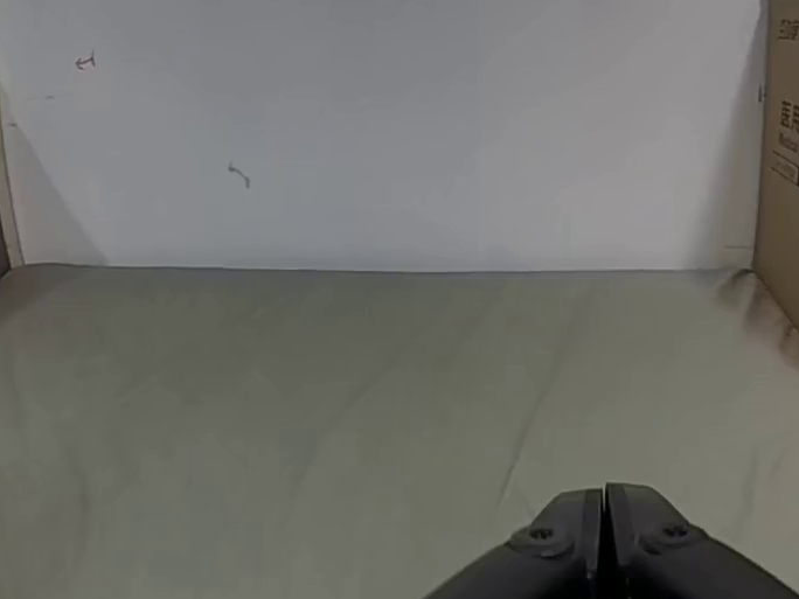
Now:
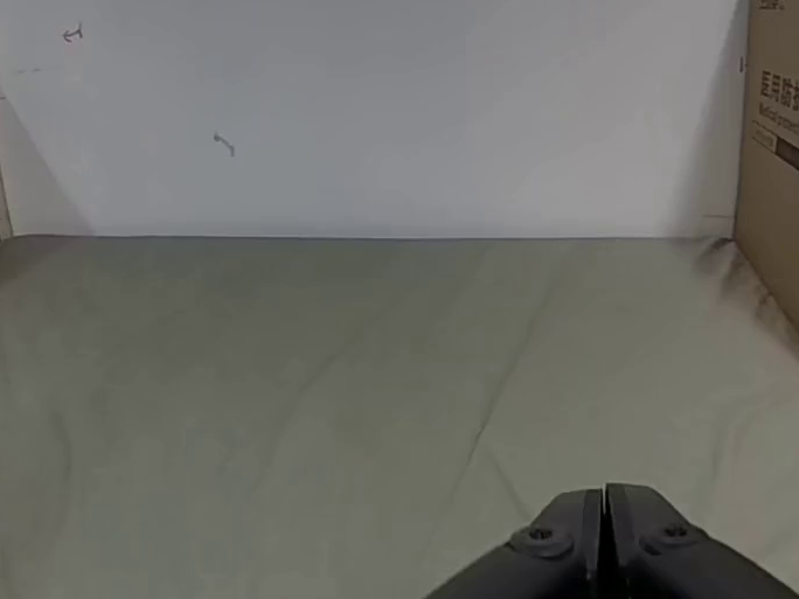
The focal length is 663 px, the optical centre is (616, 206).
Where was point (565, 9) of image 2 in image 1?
[585, 41]
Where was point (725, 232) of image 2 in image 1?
[746, 264]
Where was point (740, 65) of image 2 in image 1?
[759, 96]
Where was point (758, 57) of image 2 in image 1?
[778, 88]
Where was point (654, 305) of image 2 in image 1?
[678, 339]
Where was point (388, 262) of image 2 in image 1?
[407, 295]
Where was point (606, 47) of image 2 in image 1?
[626, 79]
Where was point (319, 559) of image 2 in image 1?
out of view
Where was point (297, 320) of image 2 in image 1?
[316, 354]
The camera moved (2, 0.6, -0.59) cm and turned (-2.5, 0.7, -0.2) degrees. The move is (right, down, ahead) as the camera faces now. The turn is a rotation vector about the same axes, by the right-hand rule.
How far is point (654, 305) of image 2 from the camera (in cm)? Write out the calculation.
In image 1: (678, 339)
Lens distortion: small
With the camera's turn undone = (678, 339) rotated by (2.5, -0.7, 0.2) degrees = (669, 309)
Shift in x = 669 - 654 = 15 px
Pixels from centre = 669 - 616 = 53 px
Depth = (focal length * move right - pixels from centre * move ahead) / shift = (663 * 2 - 53 * (-0.59)) / 15 = (1326 - (-31.27)) / 15 = 1357.27 / 15 = 90.5 cm
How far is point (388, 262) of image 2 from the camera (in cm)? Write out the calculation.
In image 1: (407, 295)
Lens distortion: too large to triangulate
Depth ≈ 100.3 cm
